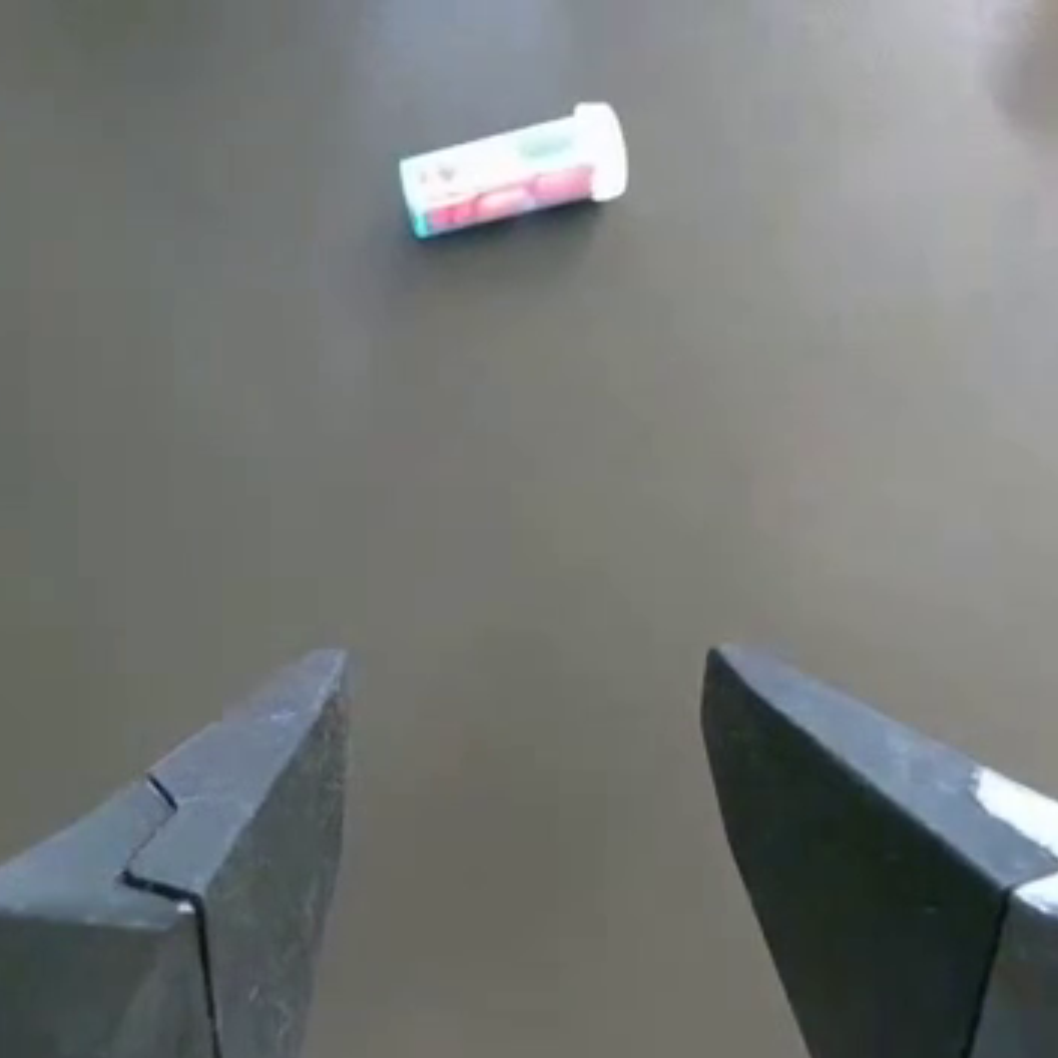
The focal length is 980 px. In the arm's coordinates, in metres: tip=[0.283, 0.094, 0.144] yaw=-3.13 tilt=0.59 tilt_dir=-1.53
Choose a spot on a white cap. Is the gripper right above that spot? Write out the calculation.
White cap: pixel (593, 115)
Going straight down, the gripper lands at: (507, 738)
Offset right in the image ≈ 0.026 m
Offset up in the image ≈ 0.174 m
Image right, in the arm's axes = (cos(yaw), sin(yaw)) = (cos(-3.13), sin(-3.13)) = (-1.000, -0.012)
Image up, in the arm's axes = (-sin(yaw), cos(yaw)) = (0.012, -1.000)
Move = offset right · image right + offset up · image up = 0.026 · (-1.000, -0.012) + 0.174 · (0.012, -1.000) = (-0.024, -0.174) m
New position = tip + move = (0.283, 0.094) + (-0.024, -0.174) = (0.259, -0.080) m
Length of the move = √((-0.024)² + (-0.174)²) = 0.176 m
Lined up (within 0.02 m)? 0.176 ≥ 0.02, so no
